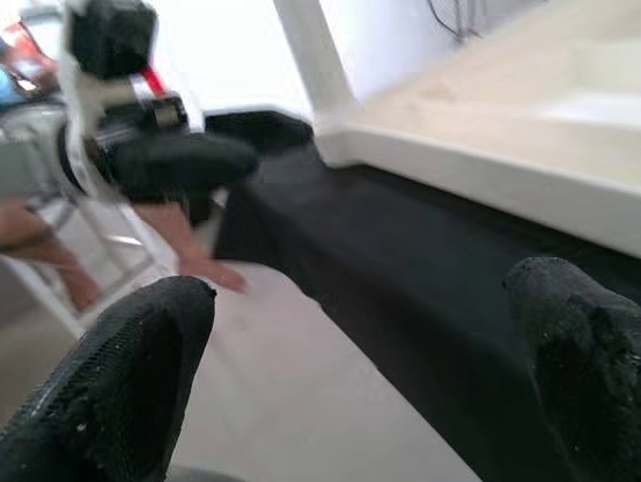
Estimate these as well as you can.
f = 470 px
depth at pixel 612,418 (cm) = 6.7
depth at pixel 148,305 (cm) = 7.8
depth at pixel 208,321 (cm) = 9.9
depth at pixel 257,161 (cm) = 21.3
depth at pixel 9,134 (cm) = 28.0
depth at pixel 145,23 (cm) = 24.1
